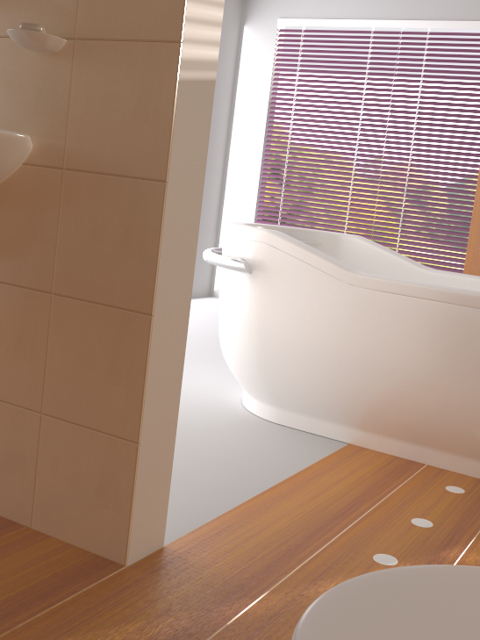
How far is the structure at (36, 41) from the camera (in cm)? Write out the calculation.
Opposite edges: (7, 33), (66, 42)
Real size ≈ 12.2 cm
Apparent size = √((66 − 7)² + (42 − 33)²) = 60 px
Focal length ≈ 780 px
Distance = focal length × real size / apparent size = 780 × 12.2 / 60 = 158.6 cm
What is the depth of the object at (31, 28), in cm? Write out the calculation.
Opposite edges: (19, 25), (45, 30)
Real size ≈ 5.3 cm
Apparent size = √((45 − 19)² + (30 − 25)²) = 26 px
Distance = focal length × real size / apparent size = 780 × 5.3 / 26 = 159.0 cm
